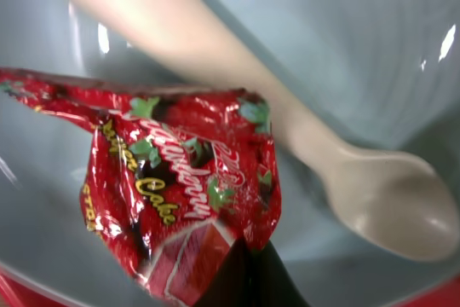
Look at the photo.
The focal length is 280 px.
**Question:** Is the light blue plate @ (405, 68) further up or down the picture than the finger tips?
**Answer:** up

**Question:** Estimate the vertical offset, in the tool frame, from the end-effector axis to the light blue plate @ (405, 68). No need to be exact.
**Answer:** up: 0.06 meters

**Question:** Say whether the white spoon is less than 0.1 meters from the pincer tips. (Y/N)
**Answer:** Y

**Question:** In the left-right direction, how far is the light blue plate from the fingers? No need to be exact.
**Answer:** right: 0.05 meters

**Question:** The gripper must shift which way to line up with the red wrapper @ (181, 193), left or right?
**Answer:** left

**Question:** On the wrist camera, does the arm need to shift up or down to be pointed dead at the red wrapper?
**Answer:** up

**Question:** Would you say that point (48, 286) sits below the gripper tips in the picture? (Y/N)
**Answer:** Y

